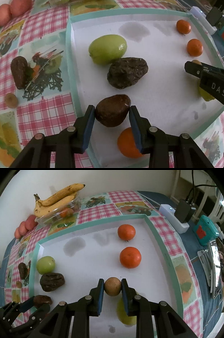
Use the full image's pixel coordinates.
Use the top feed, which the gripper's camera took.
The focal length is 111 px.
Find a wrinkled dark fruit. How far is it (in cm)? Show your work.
Pixel: (127, 73)
Edge pixels: (122, 58), (132, 85)
Apparent span = √((132 − 122)² + (85 − 58)²) = 29 px
Physical span ≈ 3.4 cm
Distance = focal length × physical span / apparent span = 111 × 3.4 / 29 = 13.0 cm
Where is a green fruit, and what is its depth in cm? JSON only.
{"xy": [108, 49], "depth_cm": 12.9}
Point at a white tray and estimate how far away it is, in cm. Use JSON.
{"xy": [145, 13], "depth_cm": 18.1}
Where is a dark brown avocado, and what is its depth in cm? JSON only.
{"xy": [112, 110], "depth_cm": 10.7}
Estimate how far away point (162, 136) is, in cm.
6.4
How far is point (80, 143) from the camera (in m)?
0.064
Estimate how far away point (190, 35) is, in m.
0.198
